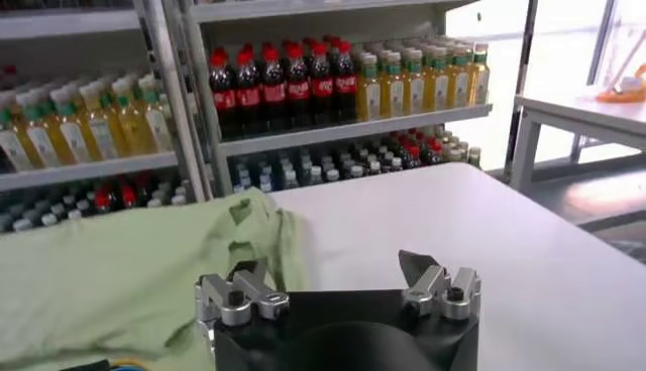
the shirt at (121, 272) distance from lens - 0.340 m.
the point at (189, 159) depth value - 0.844 m.
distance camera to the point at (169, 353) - 0.251 m.
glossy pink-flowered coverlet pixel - Not visible.
